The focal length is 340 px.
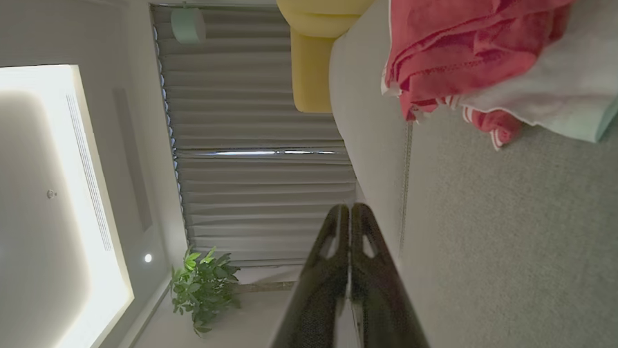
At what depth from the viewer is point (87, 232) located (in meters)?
2.83

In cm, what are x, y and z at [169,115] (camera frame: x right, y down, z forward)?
(-142.4, -59.5, 372.5)

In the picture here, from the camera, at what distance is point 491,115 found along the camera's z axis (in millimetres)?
171

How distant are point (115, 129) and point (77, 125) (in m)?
0.57

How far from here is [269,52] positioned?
3.48m

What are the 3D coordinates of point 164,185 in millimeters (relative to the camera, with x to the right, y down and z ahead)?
(-1558, 133, 3910)

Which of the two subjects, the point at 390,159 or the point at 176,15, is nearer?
the point at 390,159

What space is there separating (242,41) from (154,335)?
292.2 centimetres

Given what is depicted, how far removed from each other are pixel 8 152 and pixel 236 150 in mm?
1935

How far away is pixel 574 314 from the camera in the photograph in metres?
0.13

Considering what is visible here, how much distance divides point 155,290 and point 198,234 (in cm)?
74.5

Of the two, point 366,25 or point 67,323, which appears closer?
point 366,25

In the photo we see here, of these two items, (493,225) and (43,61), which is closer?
(493,225)

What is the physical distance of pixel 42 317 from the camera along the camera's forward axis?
7.404 feet

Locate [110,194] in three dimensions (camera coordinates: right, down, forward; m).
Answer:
(-1.753, 0.189, 3.226)

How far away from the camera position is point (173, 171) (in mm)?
3858

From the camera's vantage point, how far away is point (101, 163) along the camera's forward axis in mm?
3102

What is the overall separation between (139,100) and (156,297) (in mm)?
2075

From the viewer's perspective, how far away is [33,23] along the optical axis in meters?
2.41

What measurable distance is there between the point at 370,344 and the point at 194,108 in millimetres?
3877

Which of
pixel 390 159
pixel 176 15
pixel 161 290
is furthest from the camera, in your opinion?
pixel 161 290

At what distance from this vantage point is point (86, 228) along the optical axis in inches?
110.86

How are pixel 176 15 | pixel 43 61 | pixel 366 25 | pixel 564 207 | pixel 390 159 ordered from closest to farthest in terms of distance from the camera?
pixel 564 207
pixel 390 159
pixel 366 25
pixel 43 61
pixel 176 15
